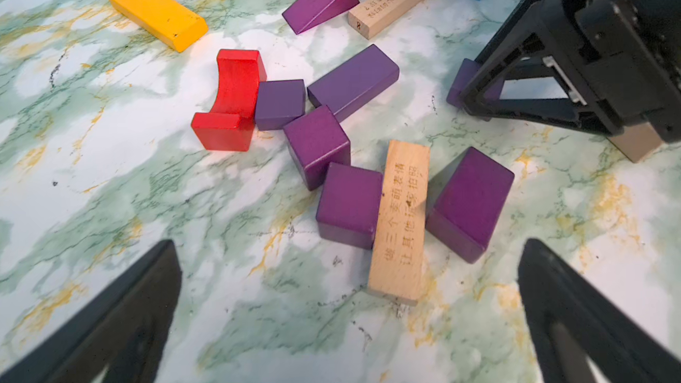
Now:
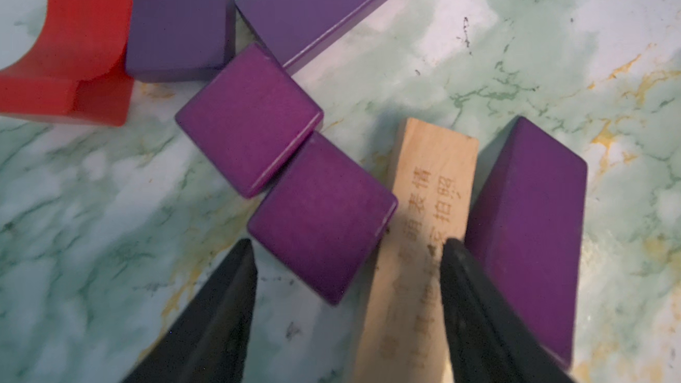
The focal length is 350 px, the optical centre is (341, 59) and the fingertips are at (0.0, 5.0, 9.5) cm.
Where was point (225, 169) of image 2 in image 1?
[302, 159]
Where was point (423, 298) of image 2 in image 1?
[406, 228]
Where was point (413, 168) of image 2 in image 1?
[394, 163]
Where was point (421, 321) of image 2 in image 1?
[406, 240]
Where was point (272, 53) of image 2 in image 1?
[328, 107]
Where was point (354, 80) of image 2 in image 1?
[370, 128]
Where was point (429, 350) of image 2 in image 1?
[412, 255]
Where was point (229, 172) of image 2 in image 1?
[304, 161]
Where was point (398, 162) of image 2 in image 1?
[390, 160]
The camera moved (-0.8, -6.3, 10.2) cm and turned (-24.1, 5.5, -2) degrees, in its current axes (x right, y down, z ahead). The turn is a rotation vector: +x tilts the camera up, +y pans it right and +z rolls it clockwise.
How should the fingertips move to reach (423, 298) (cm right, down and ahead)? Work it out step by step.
Match in image 1: (406, 228)
Lens distortion: small
Corrected for the turn = (406, 228) rotated by (24.1, -5.5, 2) degrees = (364, 70)
Shift in y = 70 - 298 = -228 px
Pixels from centre = 70 - 59 = 11 px
Depth = (focal length * move down - pixels from centre * move ahead) / shift = (350 * (-6.3) - 11 * 10.2) / (-228) = (-2205 - 112.2) / (-228) = -2317.2 / (-228) = 10.2 cm
Right of the camera ≈ 2.4 cm
Down from the camera ≈ 6.6 cm
From the fingertips = (right, down, depth) - fingertips = (2.4, 6.6, 10.2) - (0.0, 5.0, 9.5) = (2.4, 1.6, 0.7) cm
Would the fingertips close on that exact spot? maybe
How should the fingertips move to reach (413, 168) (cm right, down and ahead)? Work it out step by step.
Match in image 1: (394, 163)
Lens distortion: small
Corrected for the turn = (394, 163) rotated by (24.1, -5.5, 2) degrees = (357, 13)
Shift in y = 13 - 168 = -155 px
Pixels from centre = 13 - 59 = -46 px
Depth = (focal length * move down - pixels from centre * move ahead) / shift = (350 * (-6.3) - (-46) * 10.2) / (-155) = (-2205 - (-469.2)) / (-155) = -1735.8 / (-155) = 11.2 cm
Right of the camera ≈ 2.3 cm
Down from the camera ≈ 3.3 cm
From the fingertips = (right, down, depth) - fingertips = (2.3, 3.3, 11.2) - (0.0, 5.0, 9.5) = (2.3, -1.7, 1.7) cm
Would the fingertips close on that exact spot? no
